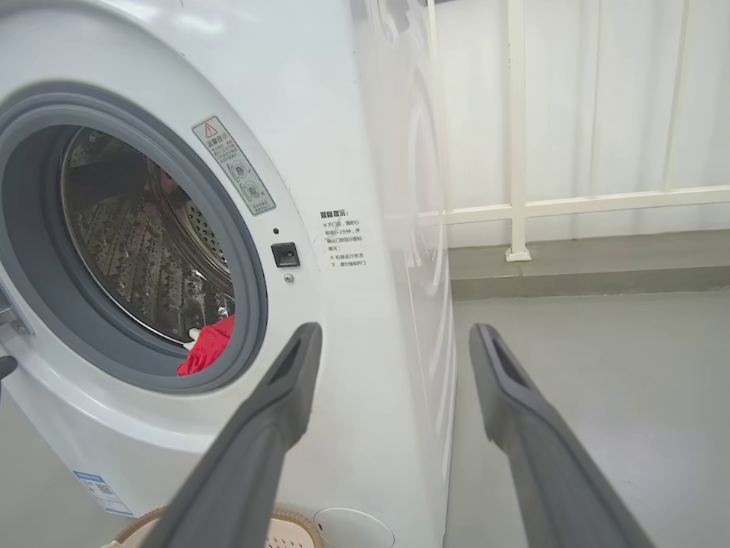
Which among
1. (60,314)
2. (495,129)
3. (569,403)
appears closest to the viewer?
(60,314)

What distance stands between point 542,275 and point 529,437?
116.0 cm

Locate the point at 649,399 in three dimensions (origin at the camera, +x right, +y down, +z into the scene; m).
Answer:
(0.569, 0.251, 0.689)

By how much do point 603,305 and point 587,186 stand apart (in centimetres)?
39.9

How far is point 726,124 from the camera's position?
0.99m

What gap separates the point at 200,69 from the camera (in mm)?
277

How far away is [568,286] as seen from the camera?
1.10m

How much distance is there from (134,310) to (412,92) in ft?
1.64

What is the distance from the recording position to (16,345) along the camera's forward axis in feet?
1.64

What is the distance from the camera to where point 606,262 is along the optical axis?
1.10 meters

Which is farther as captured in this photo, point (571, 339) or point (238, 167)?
point (571, 339)

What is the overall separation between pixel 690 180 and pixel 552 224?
0.41 m

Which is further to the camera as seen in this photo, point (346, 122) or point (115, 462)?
point (115, 462)

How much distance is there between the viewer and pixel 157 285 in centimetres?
74.1

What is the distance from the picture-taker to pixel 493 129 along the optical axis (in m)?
1.18

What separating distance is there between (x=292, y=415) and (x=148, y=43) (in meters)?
0.33

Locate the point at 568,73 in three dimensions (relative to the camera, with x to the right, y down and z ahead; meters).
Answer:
(0.590, -0.584, 1.083)

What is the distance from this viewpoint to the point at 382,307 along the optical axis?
1.041 ft

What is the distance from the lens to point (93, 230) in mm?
662

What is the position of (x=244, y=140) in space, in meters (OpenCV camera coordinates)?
(-0.096, -0.106, 0.309)

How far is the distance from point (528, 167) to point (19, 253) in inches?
49.08

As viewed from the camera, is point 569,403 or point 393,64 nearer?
point 393,64

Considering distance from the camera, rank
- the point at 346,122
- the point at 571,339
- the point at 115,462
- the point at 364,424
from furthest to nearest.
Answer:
the point at 571,339 → the point at 115,462 → the point at 364,424 → the point at 346,122
